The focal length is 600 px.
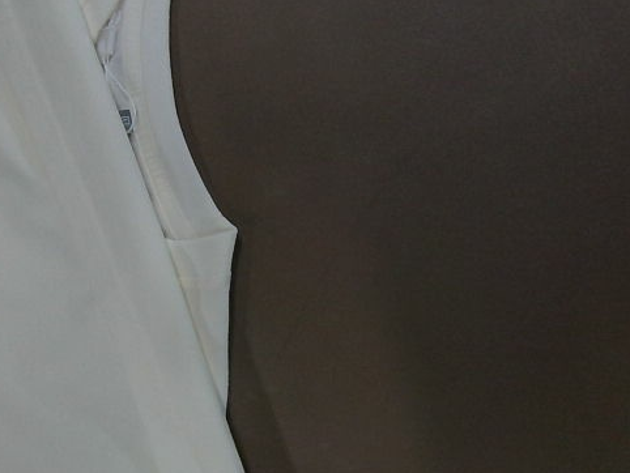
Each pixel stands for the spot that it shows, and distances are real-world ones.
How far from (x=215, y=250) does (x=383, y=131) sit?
10.6 centimetres

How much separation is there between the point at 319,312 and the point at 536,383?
105 mm

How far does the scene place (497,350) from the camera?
269 mm

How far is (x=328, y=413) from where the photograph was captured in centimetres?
29.1

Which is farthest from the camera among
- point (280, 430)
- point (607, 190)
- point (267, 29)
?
point (267, 29)

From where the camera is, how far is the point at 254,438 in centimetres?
30.3

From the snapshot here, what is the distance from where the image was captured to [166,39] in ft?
1.11

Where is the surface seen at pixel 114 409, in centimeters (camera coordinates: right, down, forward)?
(-10.7, 9.2, 32.9)

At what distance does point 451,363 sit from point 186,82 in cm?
20.4

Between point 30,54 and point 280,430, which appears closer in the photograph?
point 280,430

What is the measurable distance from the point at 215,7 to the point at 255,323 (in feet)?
0.57

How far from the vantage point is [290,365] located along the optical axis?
11.80 inches

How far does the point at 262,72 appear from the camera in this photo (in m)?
0.32

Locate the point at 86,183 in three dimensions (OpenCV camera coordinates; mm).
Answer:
(-128, -30, 345)

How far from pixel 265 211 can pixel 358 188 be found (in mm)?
50

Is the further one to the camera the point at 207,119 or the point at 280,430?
the point at 207,119

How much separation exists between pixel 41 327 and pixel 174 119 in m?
0.14

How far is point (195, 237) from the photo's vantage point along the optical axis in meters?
0.32

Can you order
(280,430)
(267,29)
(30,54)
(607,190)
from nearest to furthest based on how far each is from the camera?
(607,190) → (280,430) → (267,29) → (30,54)

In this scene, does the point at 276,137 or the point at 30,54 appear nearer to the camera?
the point at 276,137

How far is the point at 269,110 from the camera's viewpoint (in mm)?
316

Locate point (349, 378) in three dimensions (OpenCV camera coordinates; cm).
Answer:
(1.7, 6.8, 29.0)

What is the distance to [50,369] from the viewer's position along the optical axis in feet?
1.13
